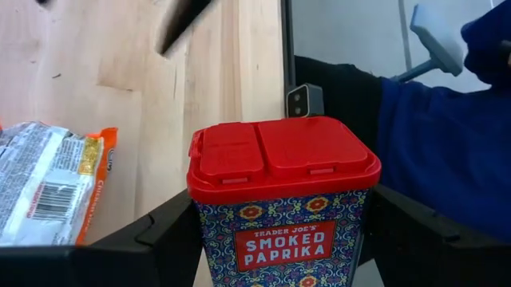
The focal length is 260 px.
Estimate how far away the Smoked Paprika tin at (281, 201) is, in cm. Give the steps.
Actual span ≈ 5.6 cm
Endpoints: (194, 201), (364, 201)
Span in the image = 364 - 194 = 170 px
Depth = focal length * actual span / span in the image = 260 * 5.6 / 170 = 8.6 cm
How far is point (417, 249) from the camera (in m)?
0.066
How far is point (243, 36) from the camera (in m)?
0.360
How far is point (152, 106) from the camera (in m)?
0.288
